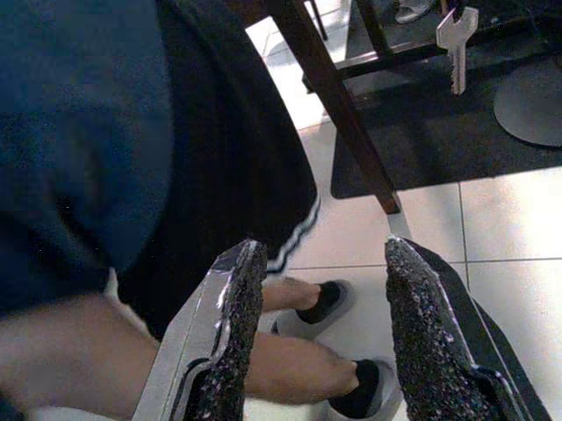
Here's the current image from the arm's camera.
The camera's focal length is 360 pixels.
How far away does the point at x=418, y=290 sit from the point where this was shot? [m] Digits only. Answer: 0.082
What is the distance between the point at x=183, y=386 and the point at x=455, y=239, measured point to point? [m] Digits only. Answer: 0.810
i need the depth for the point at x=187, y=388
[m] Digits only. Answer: 0.062
